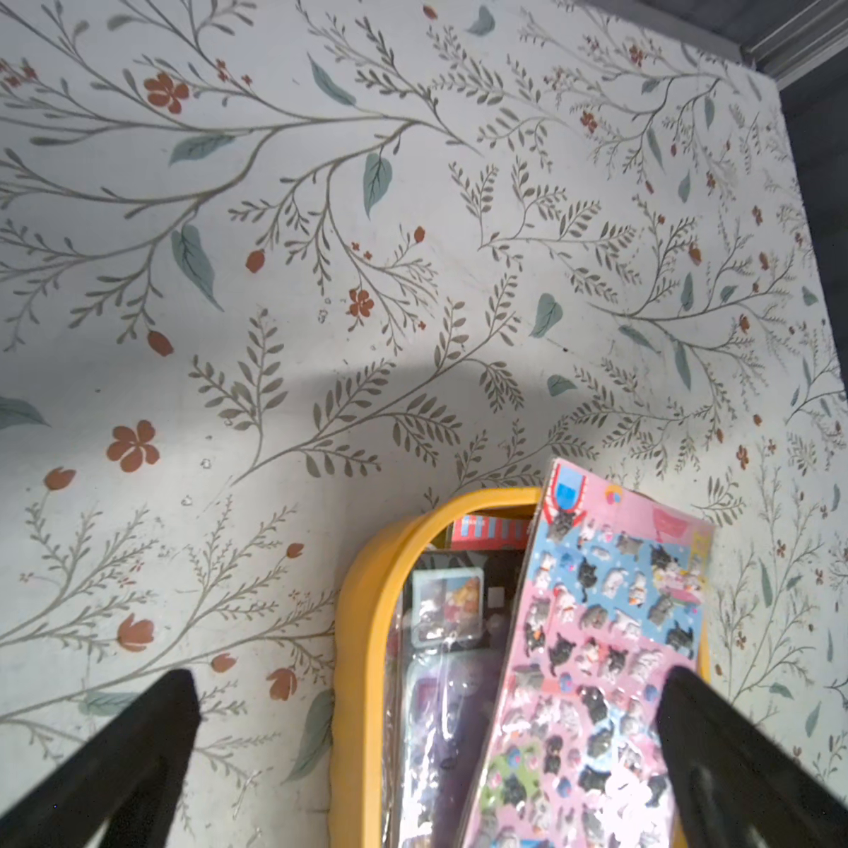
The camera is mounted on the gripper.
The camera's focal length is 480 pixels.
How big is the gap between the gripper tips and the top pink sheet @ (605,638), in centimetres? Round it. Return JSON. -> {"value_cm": 11}
